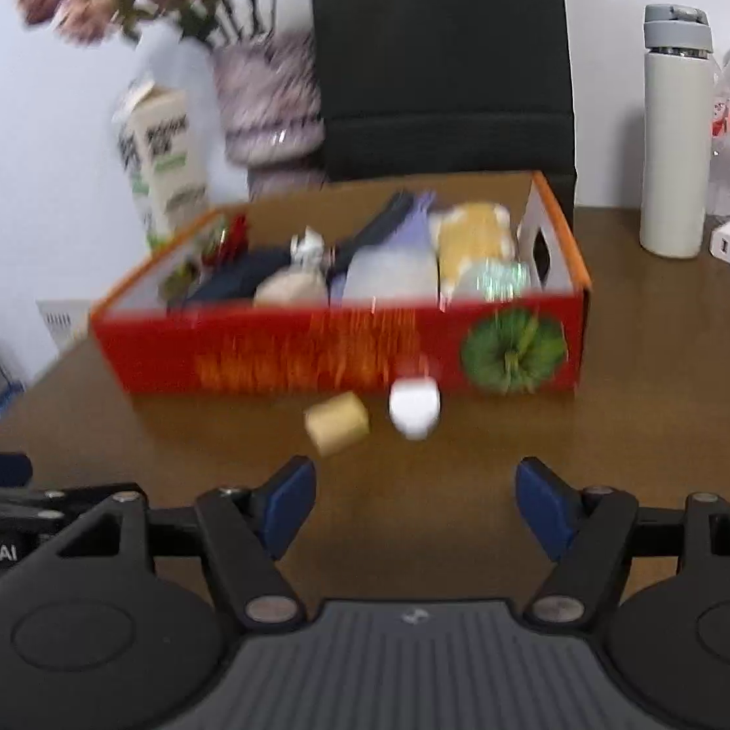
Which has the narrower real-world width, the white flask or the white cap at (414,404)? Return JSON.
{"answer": "white cap"}

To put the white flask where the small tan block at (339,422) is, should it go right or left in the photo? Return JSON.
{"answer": "left"}

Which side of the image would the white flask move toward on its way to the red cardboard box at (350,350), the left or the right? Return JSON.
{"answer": "left"}

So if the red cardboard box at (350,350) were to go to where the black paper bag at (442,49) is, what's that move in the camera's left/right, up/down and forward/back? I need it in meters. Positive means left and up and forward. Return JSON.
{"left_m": -0.060, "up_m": 0.281, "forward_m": 0.123}

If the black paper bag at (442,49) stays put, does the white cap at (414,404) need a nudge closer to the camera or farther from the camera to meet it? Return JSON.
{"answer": "farther"}

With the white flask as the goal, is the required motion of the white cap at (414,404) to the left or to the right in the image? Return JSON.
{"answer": "right"}

